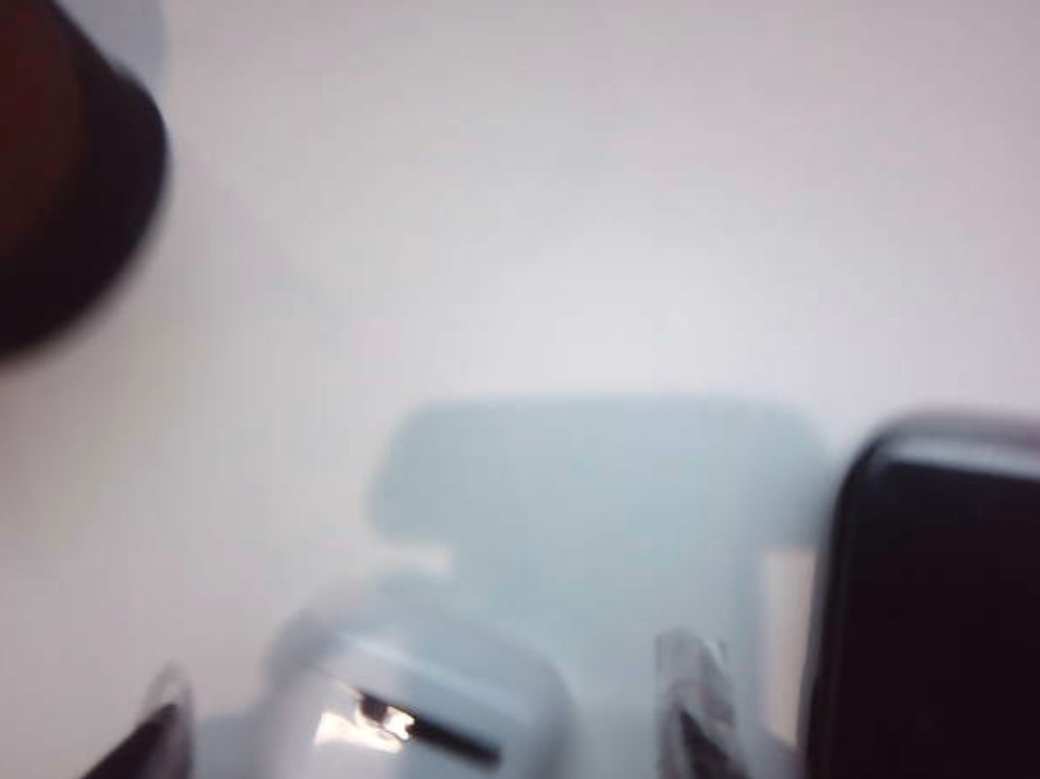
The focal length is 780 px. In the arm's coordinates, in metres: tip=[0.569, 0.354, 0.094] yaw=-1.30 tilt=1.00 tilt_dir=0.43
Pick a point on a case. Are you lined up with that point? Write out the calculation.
Case: at (420, 707)
Where the gripper would land, going straight down: (487, 731)
Error right in the image: about -0.011 m
Error up in the image: about 0.004 m
Image right, in the arm's axes = (cos(yaw), sin(yaw)) = (cos(-1.30), sin(-1.30)) = (0.267, -0.964)
Image up, in the arm's axes = (-sin(yaw), cos(yaw)) = (0.964, 0.267)
Move = error right * image right + error up * image up = -0.011 * (0.267, -0.964) + 0.004 * (0.964, 0.267) = (0.001, 0.012) m
Target = tip + move = (0.569, 0.354) + (0.001, 0.012) = (0.570, 0.366) m
Length of the move = sqrt(0.001^2 + 0.012^2) = 0.012 m
Lined up (within 0.02 m)? 0.012 < 0.02, so yes
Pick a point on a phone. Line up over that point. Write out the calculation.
Phone: at (935, 639)
Where the gripper would land, going straight down: (487, 731)
Error right in the image: about 0.067 m
Error up in the image: about 0.015 m
Image right, in the arm's axes = (cos(yaw), sin(yaw)) = (cos(-1.30), sin(-1.30)) = (0.267, -0.964)
Image up, in the arm's axes = (-sin(yaw), cos(yaw)) = (0.964, 0.267)
Move = error right * image right + error up * image up = 0.067 * (0.267, -0.964) + 0.015 * (0.964, 0.267) = (0.032, -0.061) m
Target = tip + move = (0.569, 0.354) + (0.032, -0.061) = (0.601, 0.293) m
Length of the move = sqrt(0.032^2 + (-0.061)^2) = 0.069 m
Lined up to begin with (within 0.02 m)? 0.069 >= 0.02, so no
